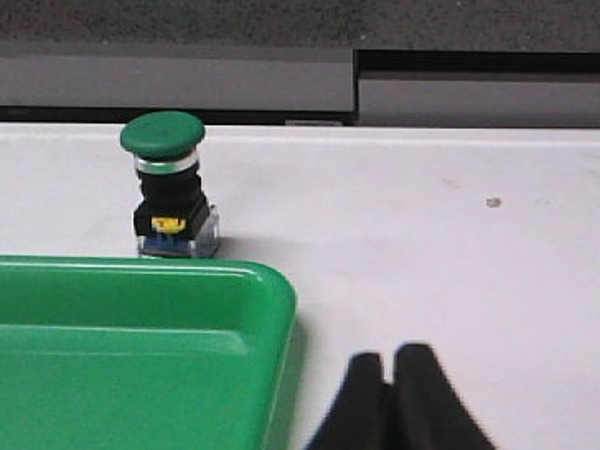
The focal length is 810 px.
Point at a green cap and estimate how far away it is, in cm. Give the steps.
Location: (160, 134)
Edges: (121, 135), (203, 135)
Apparent span = 203 - 121 = 82 px
Physical span ≈ 3.7 cm
Distance = focal length · physical span / apparent span = 810 · 3.7 / 82 = 36.5 cm
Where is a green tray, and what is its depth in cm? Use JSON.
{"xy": [68, 412], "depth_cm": 32.8}
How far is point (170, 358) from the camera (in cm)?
35.7
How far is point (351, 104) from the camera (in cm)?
55.1
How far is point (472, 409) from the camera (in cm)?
33.2
